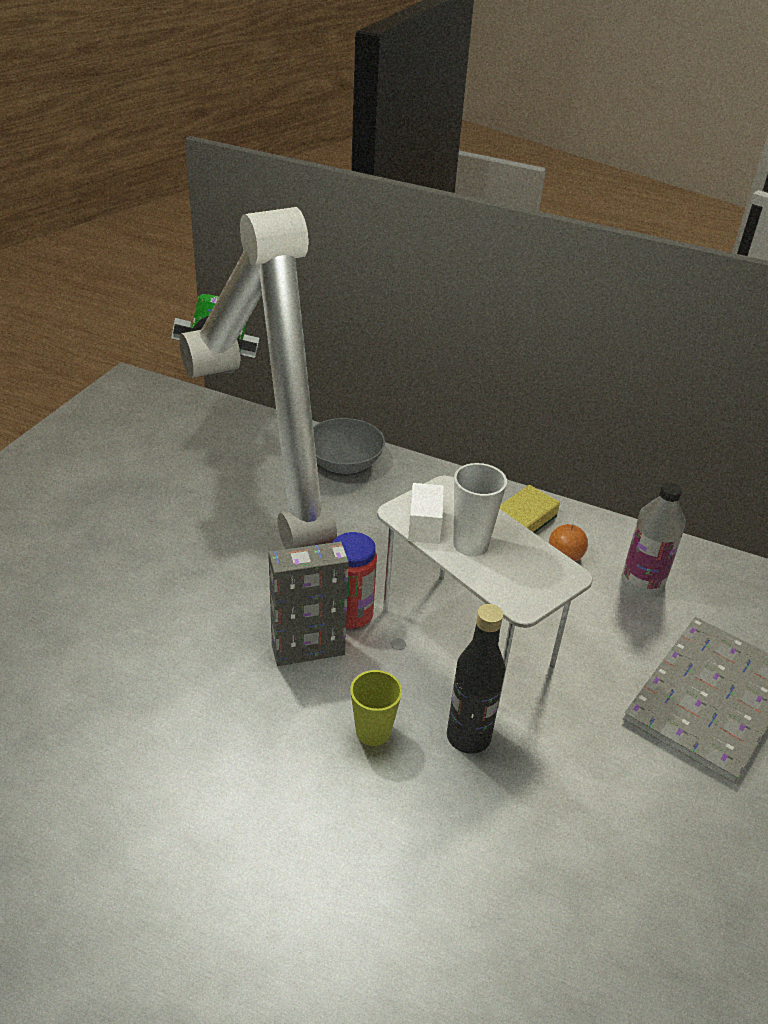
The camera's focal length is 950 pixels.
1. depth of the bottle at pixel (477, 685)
~1.15 m.
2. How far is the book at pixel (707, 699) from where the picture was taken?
~1.31 m.
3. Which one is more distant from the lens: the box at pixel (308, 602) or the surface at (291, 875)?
The box at pixel (308, 602).
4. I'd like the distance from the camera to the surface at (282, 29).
~4.38 m.
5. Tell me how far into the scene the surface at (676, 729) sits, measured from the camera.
~1.26 m.
